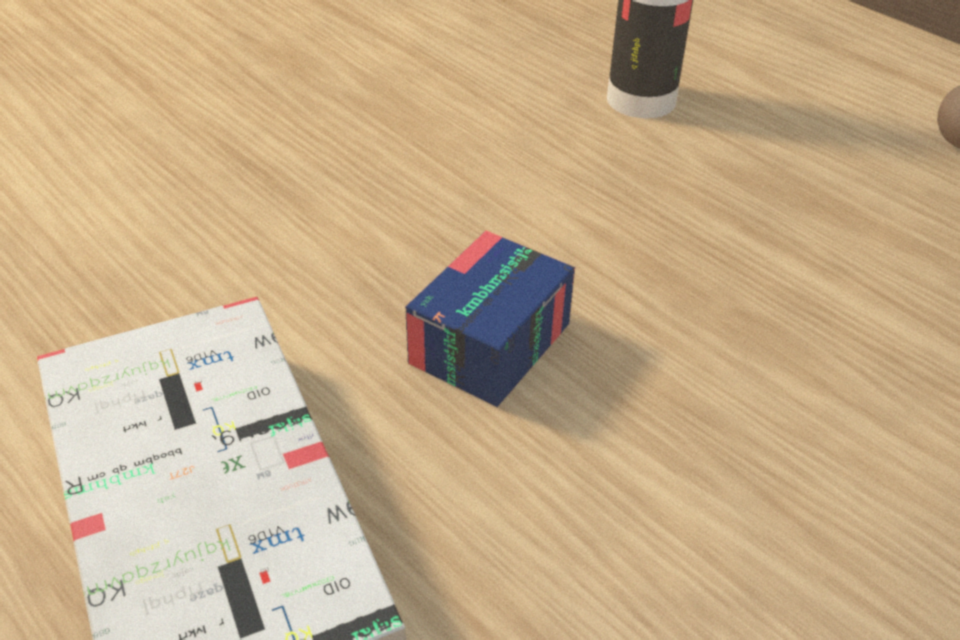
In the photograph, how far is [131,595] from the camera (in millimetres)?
344

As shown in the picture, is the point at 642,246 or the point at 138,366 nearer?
the point at 138,366

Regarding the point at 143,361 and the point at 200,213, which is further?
the point at 200,213

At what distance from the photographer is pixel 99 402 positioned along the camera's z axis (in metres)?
0.41

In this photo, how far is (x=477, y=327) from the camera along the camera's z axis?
441 millimetres

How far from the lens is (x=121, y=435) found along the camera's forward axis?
395mm

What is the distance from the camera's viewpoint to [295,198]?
0.57 metres

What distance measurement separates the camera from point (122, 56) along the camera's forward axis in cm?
68.4

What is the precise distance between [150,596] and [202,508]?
0.124 ft

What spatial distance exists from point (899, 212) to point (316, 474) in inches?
14.57

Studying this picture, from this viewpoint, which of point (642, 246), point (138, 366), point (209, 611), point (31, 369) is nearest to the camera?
point (209, 611)

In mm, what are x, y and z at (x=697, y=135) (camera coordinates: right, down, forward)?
(133, -113, 624)

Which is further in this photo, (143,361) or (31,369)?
(31,369)

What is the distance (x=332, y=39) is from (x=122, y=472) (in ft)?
1.35

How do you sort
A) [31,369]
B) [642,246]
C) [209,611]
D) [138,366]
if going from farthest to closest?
[642,246] → [31,369] → [138,366] → [209,611]

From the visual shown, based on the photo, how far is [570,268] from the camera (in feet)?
1.54

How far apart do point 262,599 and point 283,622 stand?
1.2cm

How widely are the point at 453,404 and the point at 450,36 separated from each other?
0.35m

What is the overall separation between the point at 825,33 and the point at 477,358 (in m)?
0.43

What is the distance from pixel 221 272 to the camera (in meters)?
0.52

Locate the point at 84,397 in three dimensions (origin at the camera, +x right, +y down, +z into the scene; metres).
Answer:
(-0.159, 0.031, 0.409)

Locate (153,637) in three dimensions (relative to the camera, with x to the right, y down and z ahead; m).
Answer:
(-0.107, 0.104, 0.333)

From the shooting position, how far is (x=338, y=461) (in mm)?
434
